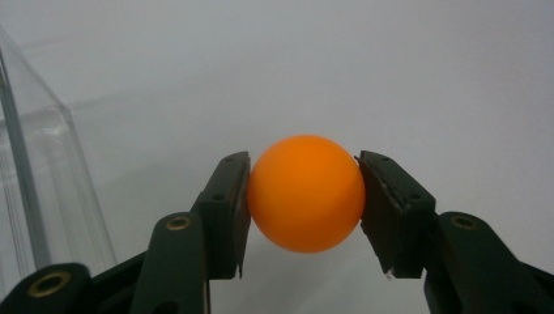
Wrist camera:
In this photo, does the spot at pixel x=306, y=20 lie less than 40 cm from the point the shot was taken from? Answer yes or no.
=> Yes.
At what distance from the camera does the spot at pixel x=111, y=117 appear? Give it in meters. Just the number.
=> 0.183
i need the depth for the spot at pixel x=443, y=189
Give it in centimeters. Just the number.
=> 19.7
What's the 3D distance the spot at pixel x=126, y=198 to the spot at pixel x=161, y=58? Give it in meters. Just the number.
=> 0.109
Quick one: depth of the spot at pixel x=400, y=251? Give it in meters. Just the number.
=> 0.071
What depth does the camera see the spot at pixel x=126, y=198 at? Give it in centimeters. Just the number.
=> 16.1
